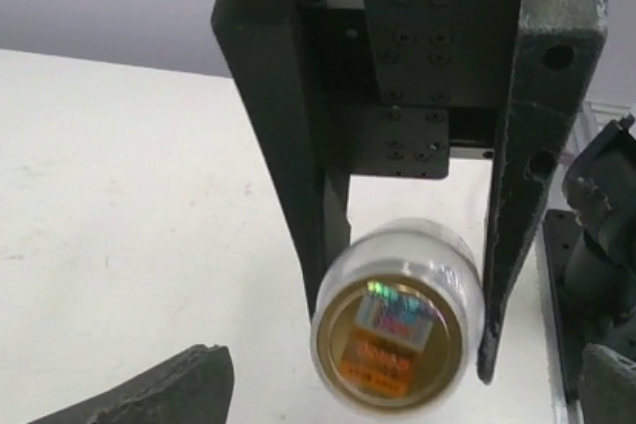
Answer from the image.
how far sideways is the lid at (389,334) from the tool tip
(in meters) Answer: left 0.003
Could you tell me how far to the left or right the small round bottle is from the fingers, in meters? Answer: left 0.001
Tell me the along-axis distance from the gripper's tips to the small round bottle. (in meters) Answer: 0.010
